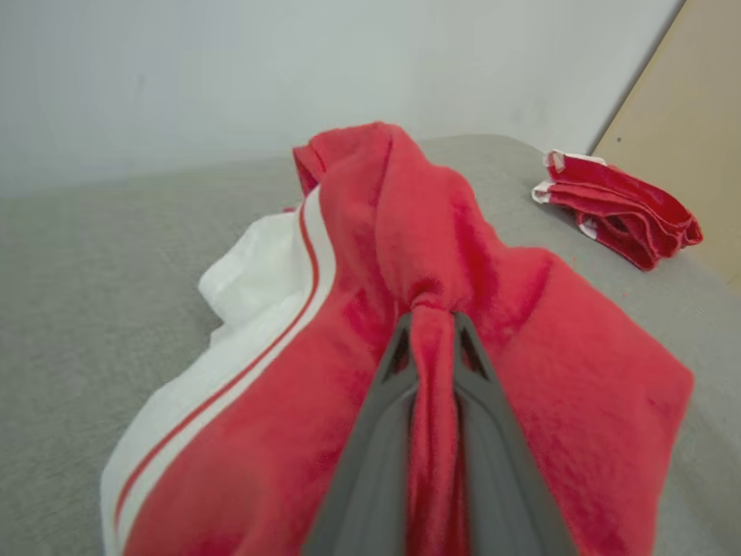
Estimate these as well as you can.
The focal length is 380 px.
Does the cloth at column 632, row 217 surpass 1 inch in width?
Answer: yes
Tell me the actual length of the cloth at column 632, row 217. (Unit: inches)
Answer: 6.0 inches
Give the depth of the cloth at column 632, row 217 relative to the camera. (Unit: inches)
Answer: 13.8 inches
